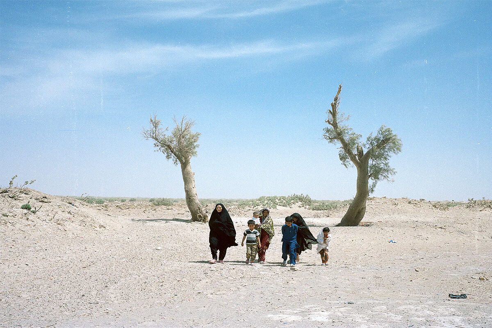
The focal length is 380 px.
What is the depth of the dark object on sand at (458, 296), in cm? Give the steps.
Edges: (448, 296), (467, 296)
True size ≈ 35.4 cm
Size in the image = 467 - 448 = 19 px
Depth = focal length * true size / size in the image = 380 * 35.4 / 19 = 708.0 cm
